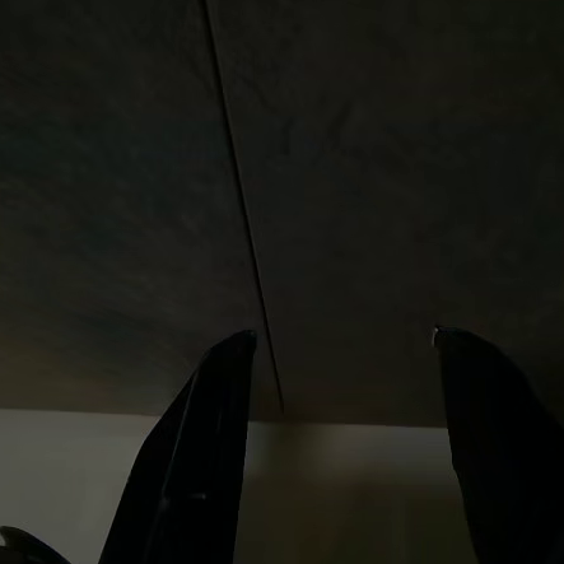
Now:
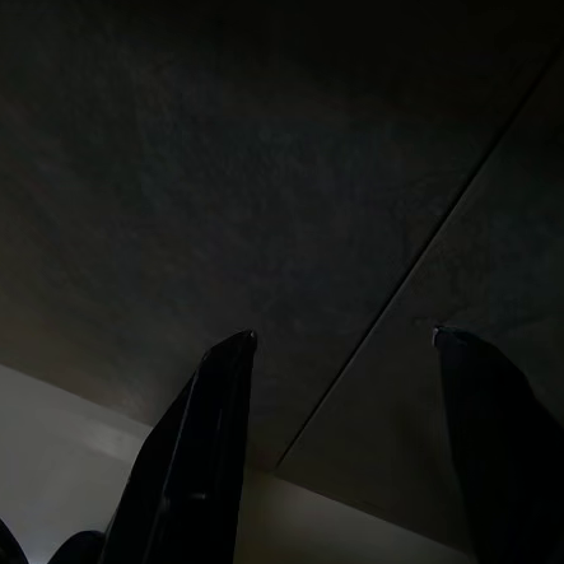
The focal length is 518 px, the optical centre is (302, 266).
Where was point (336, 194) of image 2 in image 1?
[125, 52]
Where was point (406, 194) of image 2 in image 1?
[176, 23]
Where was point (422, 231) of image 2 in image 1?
[213, 60]
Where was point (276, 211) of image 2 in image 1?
[94, 99]
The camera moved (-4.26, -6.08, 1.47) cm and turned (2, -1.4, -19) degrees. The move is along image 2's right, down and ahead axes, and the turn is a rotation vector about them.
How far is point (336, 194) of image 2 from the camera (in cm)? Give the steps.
Same point in image 1: (125, 52)
Lens distortion: small
Corrected for the turn = (125, 52) rotated by (-2, 1.4, 19) degrees = (216, 31)
Disparity in y = 31 − 194 = -163 px
Pixels from centre = 31 − 266 = -235 px
Depth = (focal length × move down − pixels from centre × move ahead) / disparity = (518 × (-6.08) − (-235) × 1.47) / (-163) = (-3149.44 − (-345.45)) / (-163) = -2803.99 / (-163) = 17.2 cm
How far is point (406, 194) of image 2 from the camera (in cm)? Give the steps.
Same point in image 1: (176, 23)
Lens distortion: small
Corrected for the turn = (176, 23) rotated by (-2, 1.4, 19) degrees = (272, 20)
Disparity in y = 20 − 194 = -174 px
Pixels from centre = 20 − 266 = -246 px
Depth = (focal length × move down − pixels from centre × move ahead) / disparity = (518 × (-6.08) − (-246) × 1.47) / (-174) = (-3149.44 − (-361.62)) / (-174) = -2787.82 / (-174) = 16.0 cm
